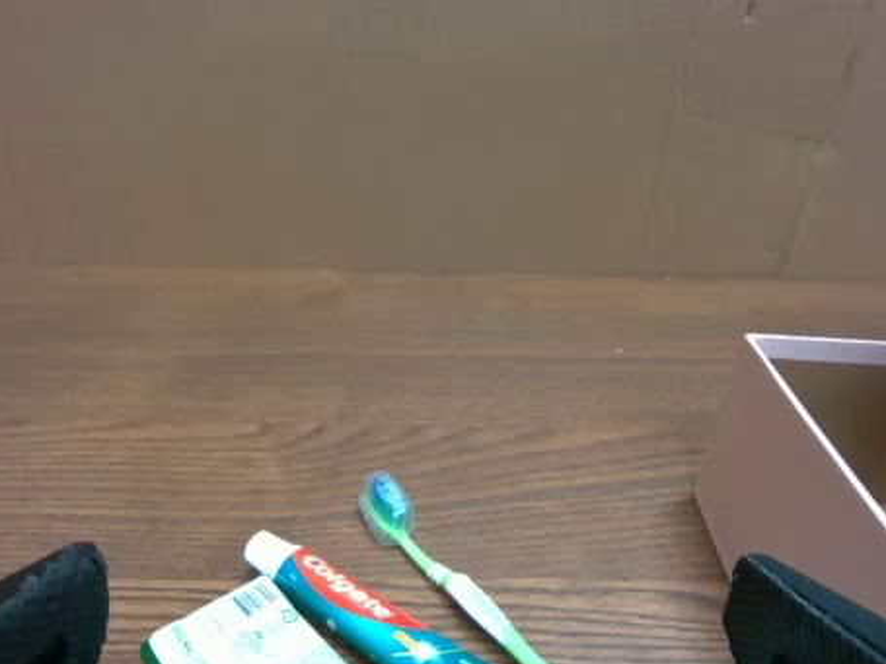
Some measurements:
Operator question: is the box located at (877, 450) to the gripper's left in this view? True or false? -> false
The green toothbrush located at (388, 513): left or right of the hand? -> left
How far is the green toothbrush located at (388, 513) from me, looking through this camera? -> around 31.8 cm
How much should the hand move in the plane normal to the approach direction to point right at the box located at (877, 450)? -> right: 24.3 cm / down: 12.2 cm
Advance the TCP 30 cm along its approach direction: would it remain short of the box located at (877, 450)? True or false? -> false
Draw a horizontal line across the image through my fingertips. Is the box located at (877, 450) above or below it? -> above
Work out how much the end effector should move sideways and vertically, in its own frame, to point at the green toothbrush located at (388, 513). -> left: 1.6 cm / down: 14.0 cm
